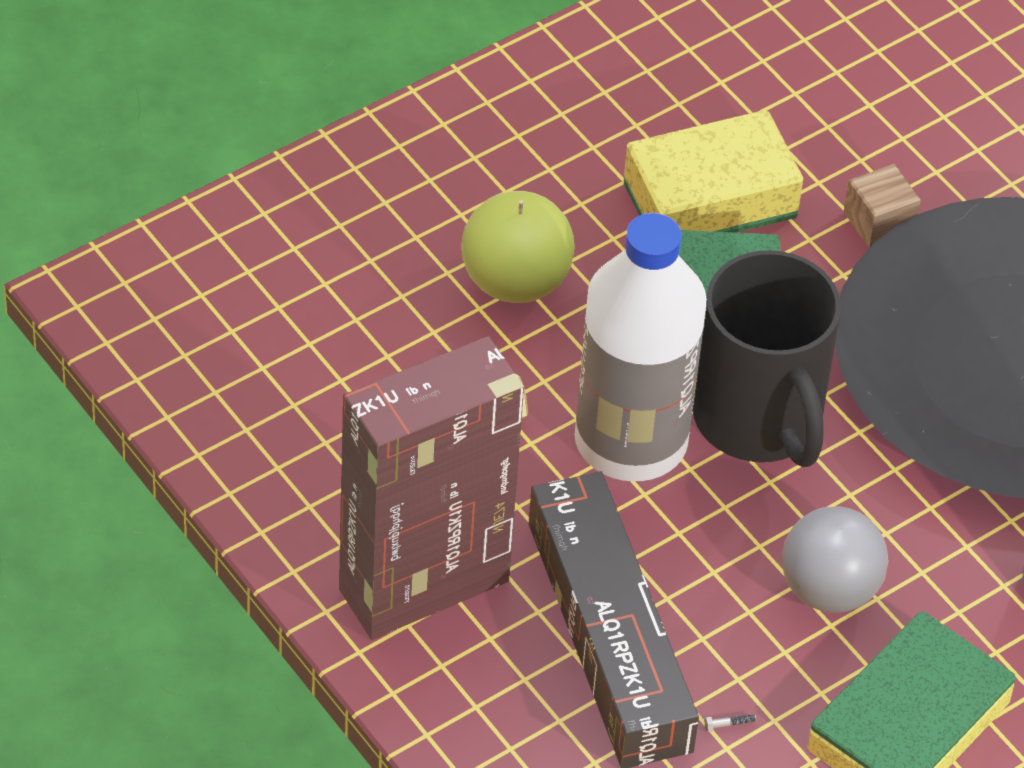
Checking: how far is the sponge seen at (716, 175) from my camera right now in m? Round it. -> 2.5 metres
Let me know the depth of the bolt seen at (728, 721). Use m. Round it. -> 2.3 metres
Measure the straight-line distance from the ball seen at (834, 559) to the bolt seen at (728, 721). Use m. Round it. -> 0.1 metres
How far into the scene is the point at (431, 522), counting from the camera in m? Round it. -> 2.3 metres
